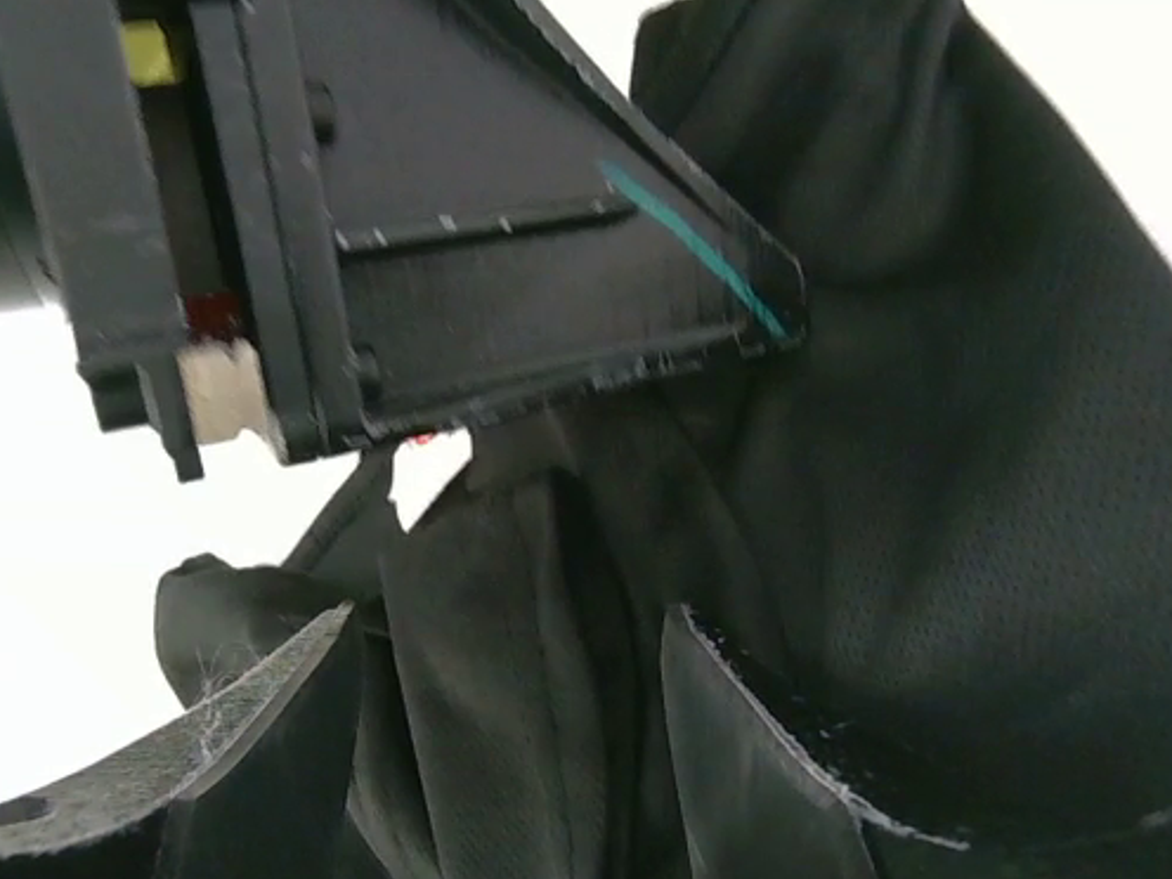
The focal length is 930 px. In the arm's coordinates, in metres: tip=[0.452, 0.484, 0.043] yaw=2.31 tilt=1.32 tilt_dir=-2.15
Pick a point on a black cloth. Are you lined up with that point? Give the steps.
Black cloth: at (981, 518)
Spot straight below the gripper: (566, 644)
Gap right in the image ≈ 0.068 m
Gap up in the image ≈ 0.007 m
Image right, in the arm's axes = (cos(yaw), sin(yaw)) = (cos(2.31), sin(2.31)) = (-0.674, 0.739)
Image up, in the arm's axes = (-sin(yaw), cos(yaw)) = (-0.739, -0.674)
Move = gap right · image right + gap up · image up = 0.068 · (-0.674, 0.739) + 0.007 · (-0.739, -0.674) = (-0.051, 0.046) m
New position = tip + move = (0.452, 0.484) + (-0.051, 0.046) = (0.401, 0.530) m
Length of the move = √((-0.051)² + 0.046²) = 0.069 m
Lined up (within 0.02 m)? 0.069 ≥ 0.02, so no
